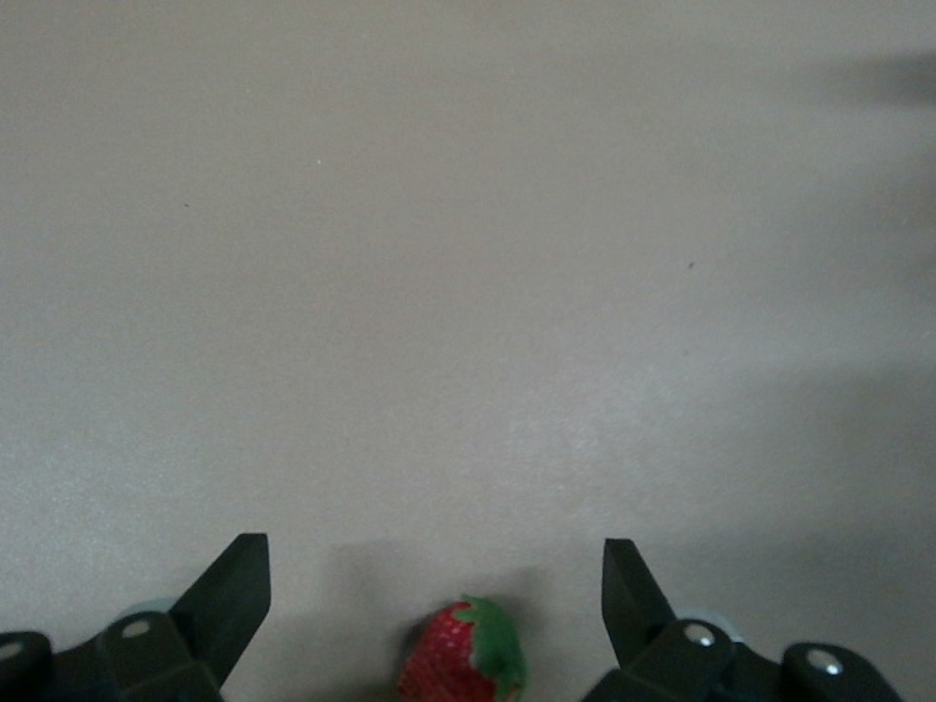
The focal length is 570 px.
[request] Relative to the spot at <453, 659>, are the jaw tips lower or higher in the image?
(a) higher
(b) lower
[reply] a
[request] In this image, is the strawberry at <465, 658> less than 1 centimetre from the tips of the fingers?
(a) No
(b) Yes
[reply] a
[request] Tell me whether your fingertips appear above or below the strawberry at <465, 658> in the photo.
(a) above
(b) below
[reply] a
